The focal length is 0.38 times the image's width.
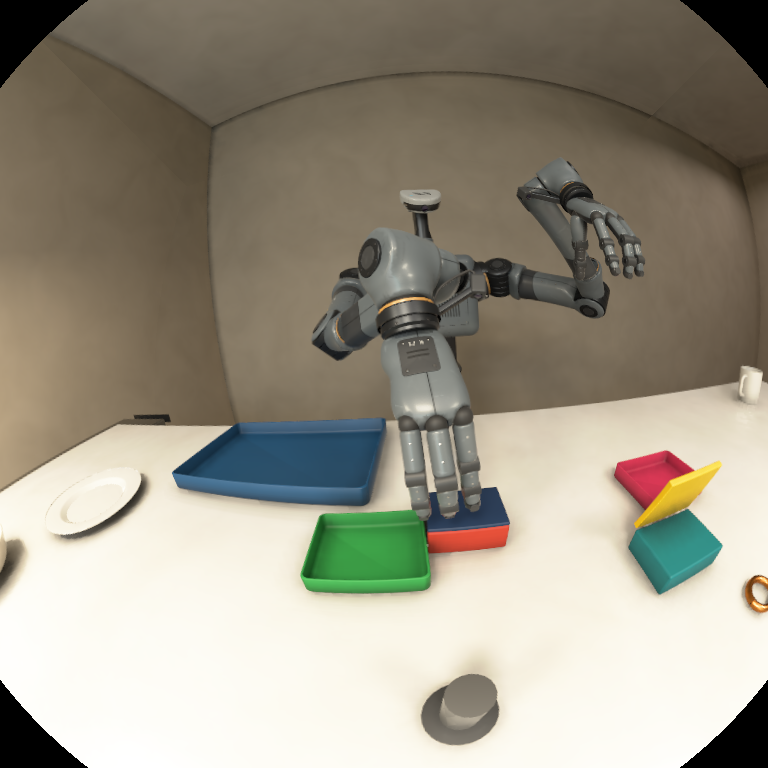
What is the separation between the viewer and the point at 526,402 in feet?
6.732

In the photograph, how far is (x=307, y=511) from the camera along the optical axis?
382mm

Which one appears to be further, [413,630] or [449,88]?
[449,88]

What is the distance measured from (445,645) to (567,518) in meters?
0.223

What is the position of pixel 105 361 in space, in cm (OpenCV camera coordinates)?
(-152.3, -12.3, 107.9)

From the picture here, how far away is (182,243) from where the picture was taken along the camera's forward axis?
5.422ft

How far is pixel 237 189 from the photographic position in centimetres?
182.4

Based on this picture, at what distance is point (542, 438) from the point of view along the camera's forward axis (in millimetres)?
506

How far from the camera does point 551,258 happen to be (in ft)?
5.733

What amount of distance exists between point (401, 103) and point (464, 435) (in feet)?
8.409

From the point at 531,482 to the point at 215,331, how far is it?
97.04 inches

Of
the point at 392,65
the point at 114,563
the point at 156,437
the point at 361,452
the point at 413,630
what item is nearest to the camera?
the point at 413,630

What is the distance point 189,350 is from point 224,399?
0.565 metres

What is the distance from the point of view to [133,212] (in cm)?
113.0

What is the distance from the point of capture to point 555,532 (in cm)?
27.7

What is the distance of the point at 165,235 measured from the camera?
146.3cm

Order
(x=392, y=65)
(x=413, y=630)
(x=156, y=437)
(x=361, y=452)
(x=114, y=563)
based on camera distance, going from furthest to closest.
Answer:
(x=392, y=65) → (x=156, y=437) → (x=361, y=452) → (x=114, y=563) → (x=413, y=630)

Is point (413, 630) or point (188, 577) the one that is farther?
point (188, 577)

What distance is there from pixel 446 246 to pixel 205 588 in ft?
6.825

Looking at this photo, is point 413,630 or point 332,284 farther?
point 332,284

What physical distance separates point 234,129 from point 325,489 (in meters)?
3.004

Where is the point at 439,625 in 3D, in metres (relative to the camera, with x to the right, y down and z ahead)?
(0.050, 0.216, 0.195)

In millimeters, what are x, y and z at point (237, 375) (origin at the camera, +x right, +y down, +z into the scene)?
(-1233, -72, 2249)
